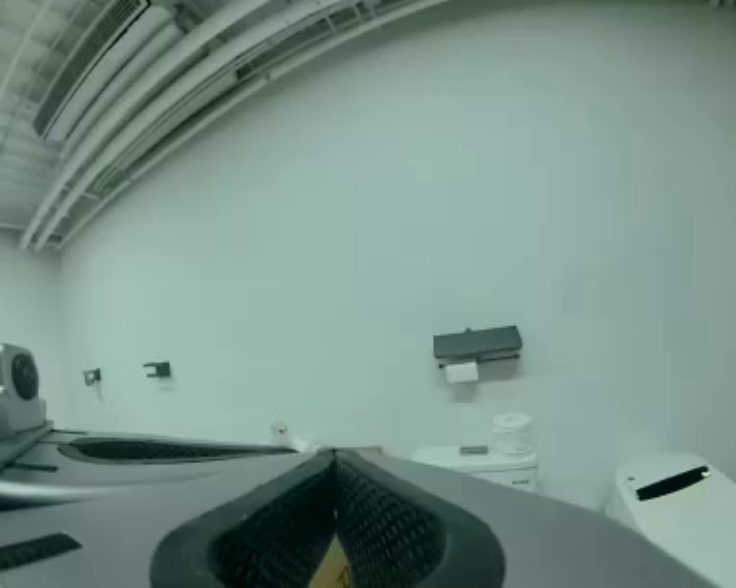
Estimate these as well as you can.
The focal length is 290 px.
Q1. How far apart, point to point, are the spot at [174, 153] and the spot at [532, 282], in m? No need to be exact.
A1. about 2.09 m

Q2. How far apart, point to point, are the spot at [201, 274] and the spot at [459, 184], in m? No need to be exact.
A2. about 1.31 m

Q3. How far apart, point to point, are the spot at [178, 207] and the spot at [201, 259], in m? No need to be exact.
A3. about 0.42 m

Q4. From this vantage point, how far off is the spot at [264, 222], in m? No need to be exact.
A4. about 1.28 m

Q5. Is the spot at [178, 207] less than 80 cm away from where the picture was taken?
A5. no

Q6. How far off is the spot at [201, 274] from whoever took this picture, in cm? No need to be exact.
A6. about 140 cm

